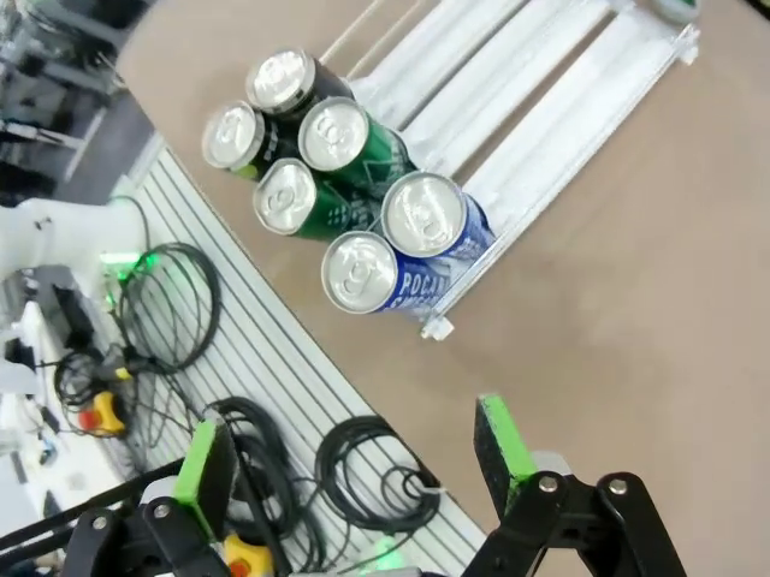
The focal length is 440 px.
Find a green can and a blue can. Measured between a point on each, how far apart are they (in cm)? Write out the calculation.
Green can: at (345, 144), depth ≈ 26.7 cm
Blue can: at (367, 277), depth ≈ 26.2 cm
Offset across the image ≈ 8.7 cm
Depth offset = 26.7 - 26.2 = 0.5 cm
Straight-line distance = √(offset across the image² + depth offset²) = √(8.7² + 0.5²) = 8.7 cm
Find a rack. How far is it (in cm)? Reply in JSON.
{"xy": [477, 59], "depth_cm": 36.4}
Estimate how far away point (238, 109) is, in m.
0.297
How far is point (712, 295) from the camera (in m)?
0.303
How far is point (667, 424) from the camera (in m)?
0.320
